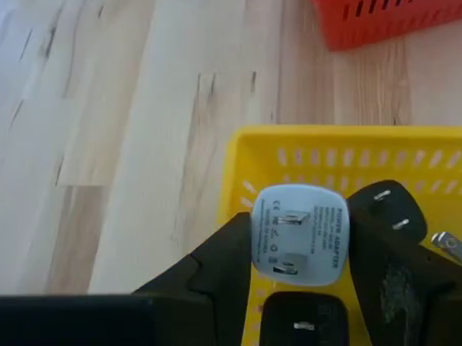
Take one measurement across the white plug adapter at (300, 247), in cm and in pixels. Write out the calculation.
Physical size ≈ 2.9 cm
Edge pixels: (300, 185), (300, 285)
Apparent size = 285 - 185 = 100 px
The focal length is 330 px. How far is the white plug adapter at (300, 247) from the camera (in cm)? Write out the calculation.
Depth = focal length × physical size / apparent size = 330 × 2.9 / 100 = 9.6 cm
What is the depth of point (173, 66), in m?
0.223
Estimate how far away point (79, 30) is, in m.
0.249
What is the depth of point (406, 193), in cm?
12.8
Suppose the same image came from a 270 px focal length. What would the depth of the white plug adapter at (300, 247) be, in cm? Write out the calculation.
Depth = focal length × physical size / apparent size = 270 × 2.9 / 100 = 7.8 cm
